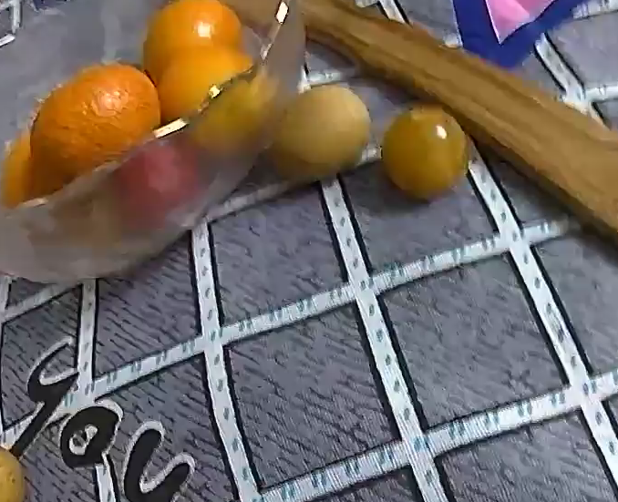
<question>So how far away from us is point 499,122 in this picture? Tell me briefly.</question>
<answer>About 0.145 m from the camera.</answer>
<question>Give me the depth of point 71,460. Tell me briefly.</question>
<answer>0.134 m, roughly.</answer>
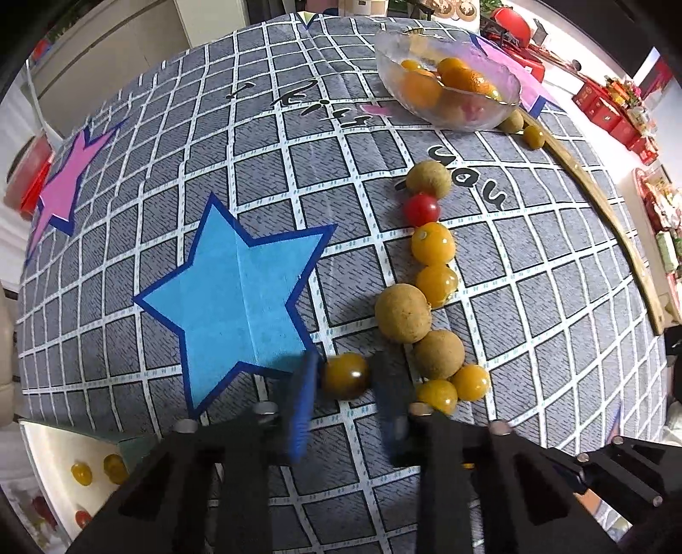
<question>So how far away from us is point 322,278 in this picture? Tell me briefly.</question>
<answer>About 0.136 m from the camera.</answer>
<question>Give me the depth of point 273,206. Tell me briefly.</question>
<answer>0.146 m, roughly.</answer>
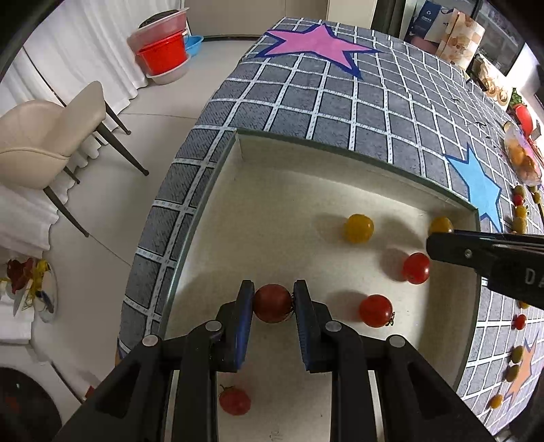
<question>So how far away from us is point 268,118 in this picture? Tell me briefly.</question>
<answer>About 0.177 m from the camera.</answer>
<question>Give me the depth of point 192,255. Tell me briefly.</question>
<answer>0.121 m, roughly.</answer>
